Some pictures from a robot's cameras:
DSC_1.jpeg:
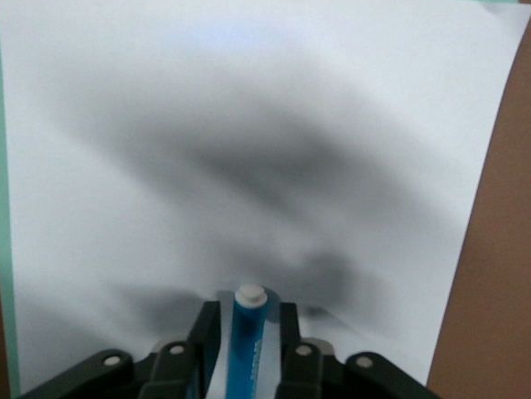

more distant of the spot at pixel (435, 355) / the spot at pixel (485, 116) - The spot at pixel (435, 355).
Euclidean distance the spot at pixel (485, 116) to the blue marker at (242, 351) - 6 in.
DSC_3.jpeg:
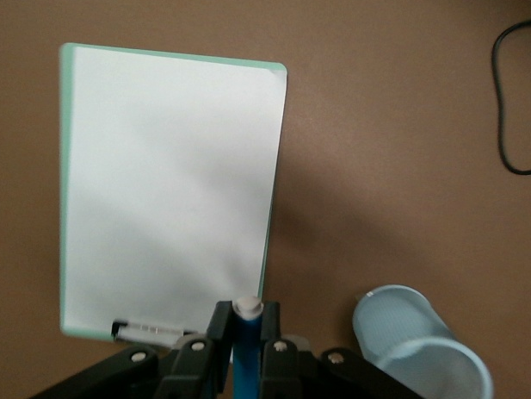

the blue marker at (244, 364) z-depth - 6 in.
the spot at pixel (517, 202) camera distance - 12 in.
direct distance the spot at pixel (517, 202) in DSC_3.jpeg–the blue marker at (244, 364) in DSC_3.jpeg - 12 in.
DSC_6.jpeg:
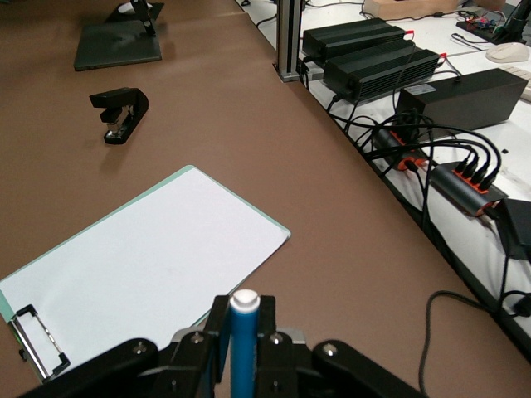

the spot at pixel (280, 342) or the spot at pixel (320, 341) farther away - The spot at pixel (320, 341).
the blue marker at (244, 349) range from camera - 6 in.
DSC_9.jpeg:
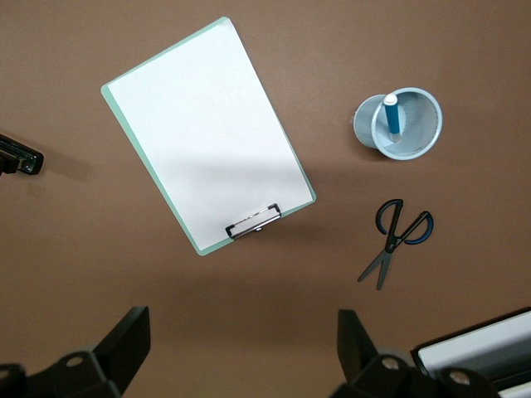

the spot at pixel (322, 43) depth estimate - 19 in.
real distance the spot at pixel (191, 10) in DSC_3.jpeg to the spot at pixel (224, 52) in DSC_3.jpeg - 2 in.
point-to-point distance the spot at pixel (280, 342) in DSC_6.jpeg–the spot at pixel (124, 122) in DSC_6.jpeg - 23 in.
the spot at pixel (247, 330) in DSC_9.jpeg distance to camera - 23 in.
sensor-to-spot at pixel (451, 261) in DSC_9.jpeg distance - 22 in.
